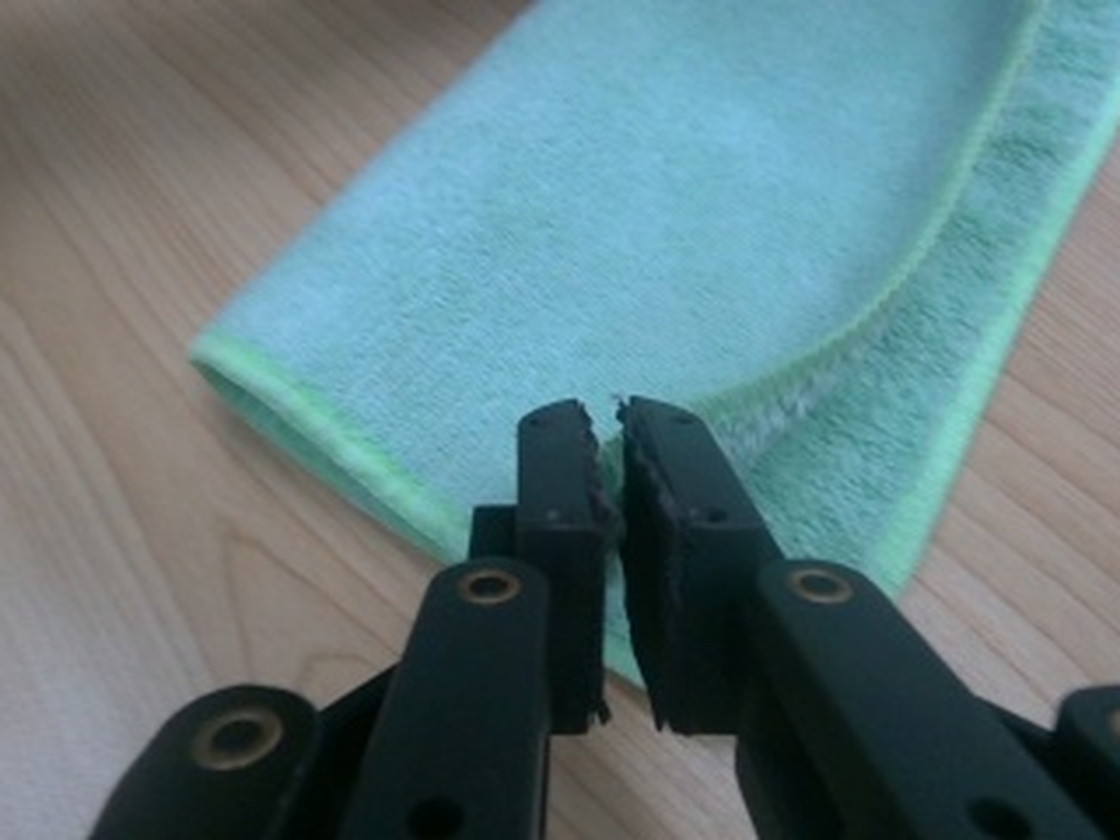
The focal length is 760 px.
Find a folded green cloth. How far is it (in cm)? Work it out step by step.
Pixel: (673, 229)
Endpoints: (236, 297), (1034, 297)
Size in the image = 1034 - 236 = 798 px
Actual size ≈ 16.7 cm
Depth = focal length × actual size / size in the image = 760 × 16.7 / 798 = 15.9 cm
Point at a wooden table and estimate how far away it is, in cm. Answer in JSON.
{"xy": [12, 526], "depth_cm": 14.4}
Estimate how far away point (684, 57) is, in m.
0.188
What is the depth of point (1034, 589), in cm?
12.9
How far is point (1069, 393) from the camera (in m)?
0.145
